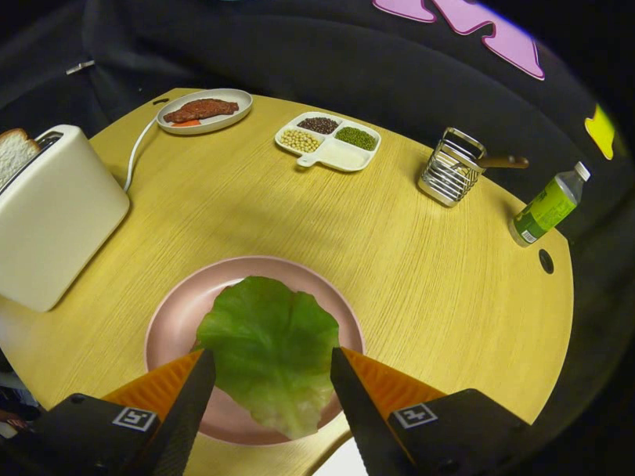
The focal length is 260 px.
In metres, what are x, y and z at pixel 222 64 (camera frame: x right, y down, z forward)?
(-0.219, -0.535, 0.493)

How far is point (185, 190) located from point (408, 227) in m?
0.312

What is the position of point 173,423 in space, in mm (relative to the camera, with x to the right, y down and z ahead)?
(-48, 76, 57)

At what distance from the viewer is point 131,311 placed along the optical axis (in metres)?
0.216

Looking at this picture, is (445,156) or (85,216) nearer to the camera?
(85,216)

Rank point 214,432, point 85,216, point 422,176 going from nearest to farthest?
point 214,432 < point 85,216 < point 422,176

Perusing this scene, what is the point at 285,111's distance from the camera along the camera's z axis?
48.1 cm

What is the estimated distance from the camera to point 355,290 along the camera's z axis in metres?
0.272

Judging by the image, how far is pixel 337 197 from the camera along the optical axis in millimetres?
346

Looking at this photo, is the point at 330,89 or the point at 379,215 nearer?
the point at 379,215

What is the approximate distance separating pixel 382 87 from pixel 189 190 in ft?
1.473

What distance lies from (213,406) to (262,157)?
0.385 m

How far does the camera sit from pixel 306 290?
9.47 inches

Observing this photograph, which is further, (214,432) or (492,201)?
(492,201)

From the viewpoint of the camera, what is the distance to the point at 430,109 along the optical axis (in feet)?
1.453

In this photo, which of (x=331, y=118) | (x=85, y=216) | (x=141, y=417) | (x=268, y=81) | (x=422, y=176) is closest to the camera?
(x=141, y=417)

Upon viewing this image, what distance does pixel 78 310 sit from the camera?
0.647ft

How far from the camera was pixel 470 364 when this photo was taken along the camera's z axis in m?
0.232

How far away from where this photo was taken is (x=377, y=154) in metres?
0.418

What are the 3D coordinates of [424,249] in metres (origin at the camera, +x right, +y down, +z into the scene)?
(0.140, 0.015, 0.314)

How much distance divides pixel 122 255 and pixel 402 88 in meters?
0.597

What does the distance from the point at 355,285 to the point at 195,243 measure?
19.3 cm

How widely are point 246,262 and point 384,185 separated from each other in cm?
24.6
